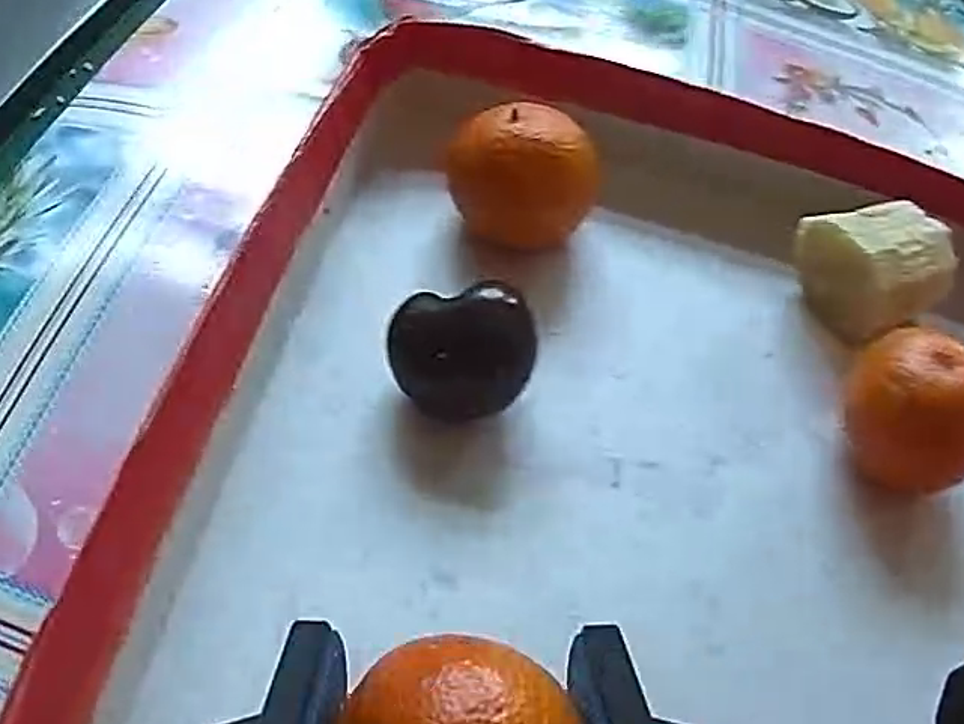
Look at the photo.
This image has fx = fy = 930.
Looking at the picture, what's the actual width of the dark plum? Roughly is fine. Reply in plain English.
Just about 3cm.
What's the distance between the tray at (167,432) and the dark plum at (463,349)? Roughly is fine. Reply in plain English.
Just about 6cm.
